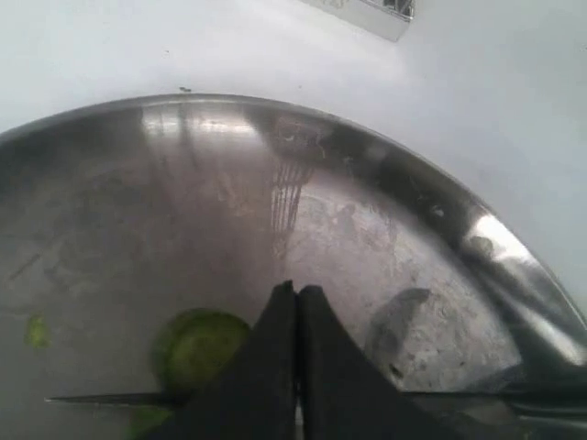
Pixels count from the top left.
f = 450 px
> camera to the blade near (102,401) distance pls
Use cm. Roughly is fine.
around 12 centimetres
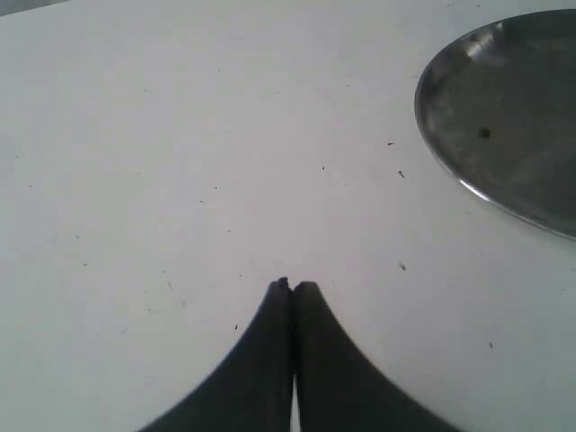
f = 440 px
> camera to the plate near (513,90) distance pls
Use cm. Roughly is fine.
around 33 centimetres
